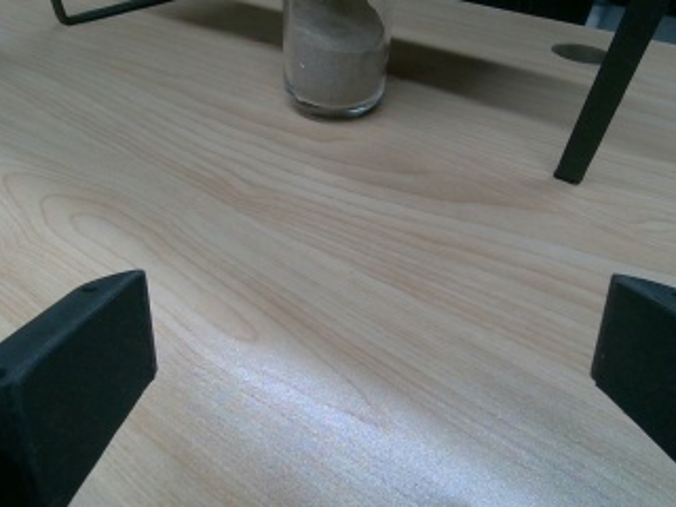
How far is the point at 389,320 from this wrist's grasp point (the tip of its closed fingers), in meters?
0.034

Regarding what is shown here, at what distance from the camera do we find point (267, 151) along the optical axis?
20.9cm

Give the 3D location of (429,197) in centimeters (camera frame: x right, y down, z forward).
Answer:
(3.8, -2.3, 18.9)

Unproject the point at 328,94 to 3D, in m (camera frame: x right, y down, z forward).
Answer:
(-0.005, -0.077, 0.220)

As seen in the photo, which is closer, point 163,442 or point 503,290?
point 163,442

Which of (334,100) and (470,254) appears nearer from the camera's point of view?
(470,254)

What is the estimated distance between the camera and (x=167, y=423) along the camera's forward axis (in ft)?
0.376

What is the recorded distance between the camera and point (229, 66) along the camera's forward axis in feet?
0.906

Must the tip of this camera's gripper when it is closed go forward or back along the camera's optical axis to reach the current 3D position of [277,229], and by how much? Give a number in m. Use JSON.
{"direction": "forward", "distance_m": 0.058}

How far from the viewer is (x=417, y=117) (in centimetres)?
23.9

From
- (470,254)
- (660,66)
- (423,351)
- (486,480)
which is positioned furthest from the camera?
(660,66)

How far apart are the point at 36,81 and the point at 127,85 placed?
5.0 cm

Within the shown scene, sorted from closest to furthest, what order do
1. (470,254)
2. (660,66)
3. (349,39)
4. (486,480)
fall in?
(486,480) < (470,254) < (349,39) < (660,66)

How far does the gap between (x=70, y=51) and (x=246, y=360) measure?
10.25 inches

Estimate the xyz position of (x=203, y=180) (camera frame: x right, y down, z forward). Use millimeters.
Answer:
(-56, -30, 190)

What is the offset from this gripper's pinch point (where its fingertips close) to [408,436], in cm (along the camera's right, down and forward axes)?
(1.1, 4.0, 0.3)

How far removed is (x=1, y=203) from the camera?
0.564ft

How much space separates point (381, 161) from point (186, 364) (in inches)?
4.87

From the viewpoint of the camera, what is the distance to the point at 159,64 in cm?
27.3

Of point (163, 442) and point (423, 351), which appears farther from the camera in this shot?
point (423, 351)

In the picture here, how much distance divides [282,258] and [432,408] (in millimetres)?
70

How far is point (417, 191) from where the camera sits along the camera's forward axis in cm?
19.2

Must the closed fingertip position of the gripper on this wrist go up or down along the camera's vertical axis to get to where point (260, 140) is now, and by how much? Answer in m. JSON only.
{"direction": "up", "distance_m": 0.060}

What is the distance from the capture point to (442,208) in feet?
0.604

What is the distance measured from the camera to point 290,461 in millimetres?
110

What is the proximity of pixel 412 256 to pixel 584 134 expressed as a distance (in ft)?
0.305

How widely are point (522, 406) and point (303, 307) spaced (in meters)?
0.068
